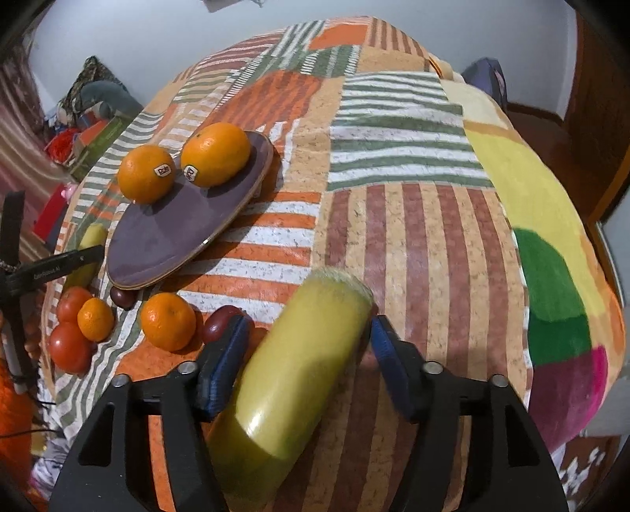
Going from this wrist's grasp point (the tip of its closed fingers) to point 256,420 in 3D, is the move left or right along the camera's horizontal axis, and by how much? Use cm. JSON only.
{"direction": "left", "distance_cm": 1.9}

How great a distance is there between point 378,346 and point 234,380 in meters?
0.06

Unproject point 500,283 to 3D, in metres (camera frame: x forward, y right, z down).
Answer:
(0.103, 0.106, 0.012)

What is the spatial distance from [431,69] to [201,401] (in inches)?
20.97

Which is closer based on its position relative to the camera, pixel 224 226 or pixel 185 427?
pixel 185 427

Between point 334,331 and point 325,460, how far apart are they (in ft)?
0.20

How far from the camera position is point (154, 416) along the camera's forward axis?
0.10 m

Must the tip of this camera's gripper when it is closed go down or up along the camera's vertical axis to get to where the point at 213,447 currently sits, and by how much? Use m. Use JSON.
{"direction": "down", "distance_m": 0.032}

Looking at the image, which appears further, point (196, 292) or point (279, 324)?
point (196, 292)

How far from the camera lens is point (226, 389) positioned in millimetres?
74

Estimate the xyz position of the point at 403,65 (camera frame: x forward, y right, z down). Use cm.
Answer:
(30.0, 16.7, -34.4)

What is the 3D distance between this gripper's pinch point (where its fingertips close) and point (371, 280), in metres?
0.04

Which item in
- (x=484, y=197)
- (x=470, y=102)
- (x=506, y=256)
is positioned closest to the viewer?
(x=506, y=256)

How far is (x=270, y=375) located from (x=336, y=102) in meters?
0.27

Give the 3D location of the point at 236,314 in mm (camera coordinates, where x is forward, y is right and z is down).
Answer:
(106, -32, 24)

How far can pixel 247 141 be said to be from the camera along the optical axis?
184 millimetres

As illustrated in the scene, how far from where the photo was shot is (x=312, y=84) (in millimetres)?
279

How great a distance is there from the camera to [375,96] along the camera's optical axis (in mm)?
218

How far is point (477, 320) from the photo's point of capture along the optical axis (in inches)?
4.02

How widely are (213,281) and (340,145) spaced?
5.92 inches

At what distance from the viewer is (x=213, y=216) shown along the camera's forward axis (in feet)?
0.58

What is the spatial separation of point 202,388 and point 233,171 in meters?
0.17

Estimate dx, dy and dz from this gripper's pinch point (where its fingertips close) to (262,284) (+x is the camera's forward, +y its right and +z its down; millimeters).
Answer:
(11, -27, -23)

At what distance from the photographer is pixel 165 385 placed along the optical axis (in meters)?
0.06

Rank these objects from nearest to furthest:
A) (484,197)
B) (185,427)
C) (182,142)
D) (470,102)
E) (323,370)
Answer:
(185,427)
(323,370)
(484,197)
(470,102)
(182,142)

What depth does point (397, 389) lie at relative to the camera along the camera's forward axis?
0.237 feet

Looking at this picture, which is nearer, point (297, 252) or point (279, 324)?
point (279, 324)
